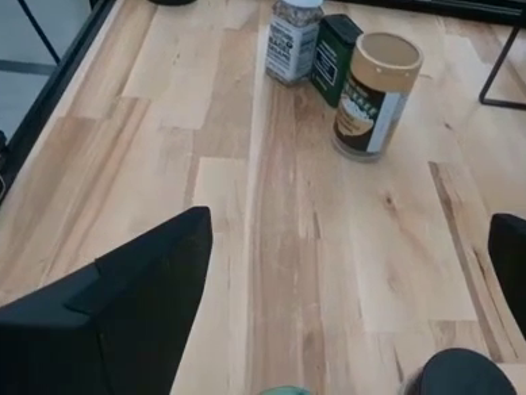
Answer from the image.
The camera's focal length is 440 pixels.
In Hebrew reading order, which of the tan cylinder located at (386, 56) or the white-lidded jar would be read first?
the tan cylinder

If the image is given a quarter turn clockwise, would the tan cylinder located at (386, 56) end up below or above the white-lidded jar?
below

